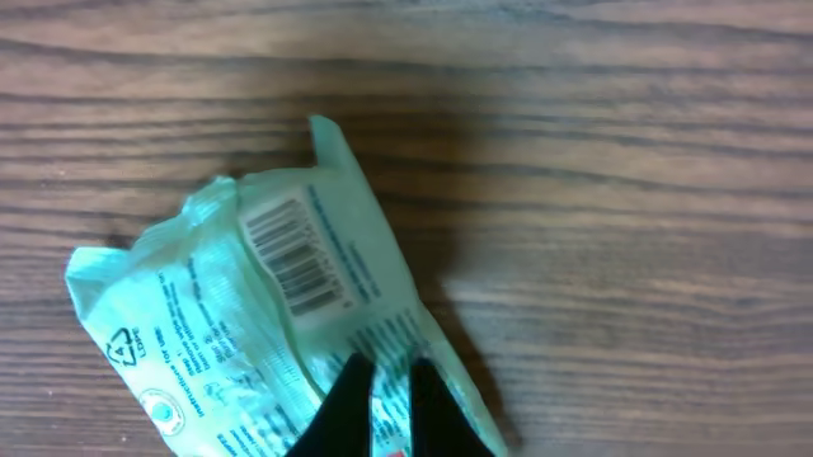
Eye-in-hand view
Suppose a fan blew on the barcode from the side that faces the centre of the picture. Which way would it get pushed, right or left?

Left

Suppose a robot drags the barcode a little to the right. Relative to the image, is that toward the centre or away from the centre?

Toward the centre

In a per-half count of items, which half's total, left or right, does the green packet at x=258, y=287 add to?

Left

